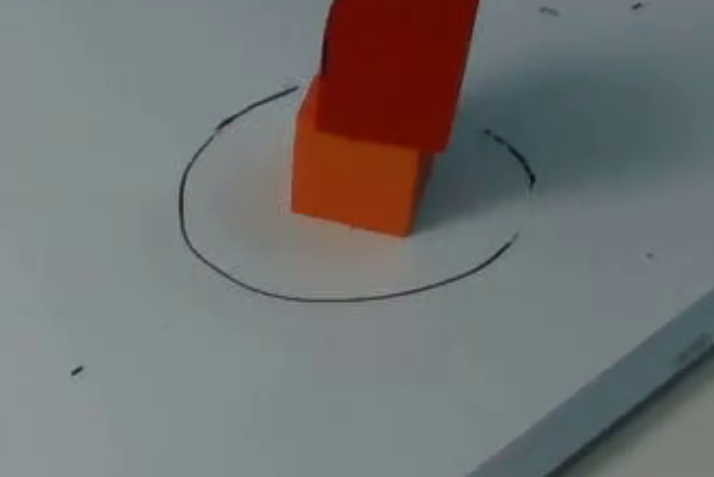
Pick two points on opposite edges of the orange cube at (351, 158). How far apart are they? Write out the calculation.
True size ≈ 5.3 cm
Endpoints: (294, 141), (426, 181)
Apparent size = √((426 - 294)² + (181 - 141)²) = 138 px
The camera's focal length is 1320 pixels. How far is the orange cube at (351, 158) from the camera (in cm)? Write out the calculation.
Depth = focal length · true size / apparent size = 1320 · 5.3 / 138 = 50.7 cm
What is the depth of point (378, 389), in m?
0.483
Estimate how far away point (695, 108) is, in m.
0.579
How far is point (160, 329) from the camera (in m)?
0.502
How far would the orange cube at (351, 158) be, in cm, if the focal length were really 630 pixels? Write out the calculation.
Depth = focal length · true size / apparent size = 630 · 5.3 / 138 = 24.2 cm
